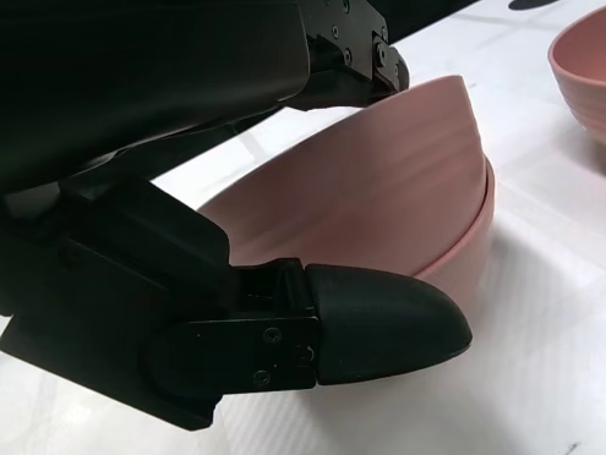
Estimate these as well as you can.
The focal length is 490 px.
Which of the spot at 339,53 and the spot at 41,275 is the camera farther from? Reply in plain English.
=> That's the spot at 339,53.
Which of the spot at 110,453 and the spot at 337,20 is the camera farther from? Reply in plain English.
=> That's the spot at 110,453.
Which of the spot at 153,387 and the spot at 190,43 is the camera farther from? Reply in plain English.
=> That's the spot at 153,387.
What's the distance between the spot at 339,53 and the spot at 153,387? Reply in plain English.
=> About 8.9 cm apart.
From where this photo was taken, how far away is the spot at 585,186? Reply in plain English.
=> I'd say 23.7 cm.
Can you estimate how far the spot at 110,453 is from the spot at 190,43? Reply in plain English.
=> The distance is about 21.0 cm.
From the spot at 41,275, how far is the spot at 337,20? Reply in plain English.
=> It's about 8.9 cm.
